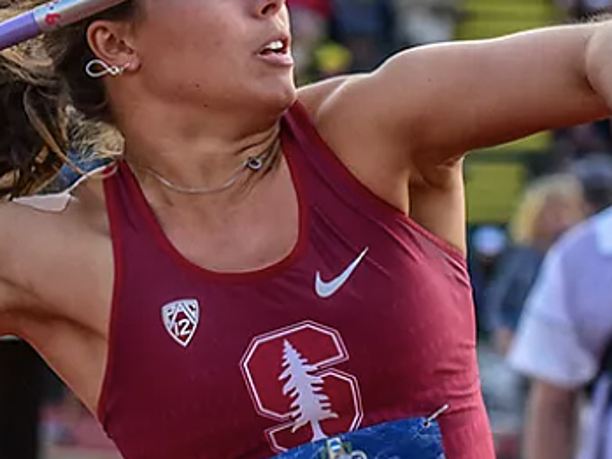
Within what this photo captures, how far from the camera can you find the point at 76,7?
337cm

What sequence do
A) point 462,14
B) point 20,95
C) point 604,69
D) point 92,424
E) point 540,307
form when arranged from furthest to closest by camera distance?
point 462,14 → point 92,424 → point 540,307 → point 20,95 → point 604,69

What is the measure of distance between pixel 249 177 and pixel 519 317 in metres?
9.50

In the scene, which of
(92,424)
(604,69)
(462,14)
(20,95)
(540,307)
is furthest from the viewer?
(462,14)

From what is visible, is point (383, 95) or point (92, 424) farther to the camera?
point (92, 424)

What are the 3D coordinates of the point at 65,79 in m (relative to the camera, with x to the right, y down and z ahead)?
(-0.38, -0.24, 3.77)

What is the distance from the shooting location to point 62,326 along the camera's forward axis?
355 cm

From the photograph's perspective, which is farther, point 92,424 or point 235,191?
point 92,424

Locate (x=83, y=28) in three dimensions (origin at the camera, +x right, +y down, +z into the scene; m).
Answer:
(-0.34, -0.31, 3.67)

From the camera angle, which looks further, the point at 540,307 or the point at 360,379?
the point at 540,307

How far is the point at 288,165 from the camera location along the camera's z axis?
346cm

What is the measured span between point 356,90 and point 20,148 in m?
0.69

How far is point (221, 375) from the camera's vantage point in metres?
3.33

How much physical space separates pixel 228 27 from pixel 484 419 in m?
0.68

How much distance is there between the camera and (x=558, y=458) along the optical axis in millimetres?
6240

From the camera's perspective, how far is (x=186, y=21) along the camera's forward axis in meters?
3.46

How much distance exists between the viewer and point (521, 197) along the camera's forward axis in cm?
1897

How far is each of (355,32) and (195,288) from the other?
61.4 feet

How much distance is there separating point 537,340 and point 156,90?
2748 millimetres

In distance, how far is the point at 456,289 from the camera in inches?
136

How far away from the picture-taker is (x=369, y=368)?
10.9ft

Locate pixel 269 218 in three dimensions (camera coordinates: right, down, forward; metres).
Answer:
(-0.05, -0.02, 3.42)

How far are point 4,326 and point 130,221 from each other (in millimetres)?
279
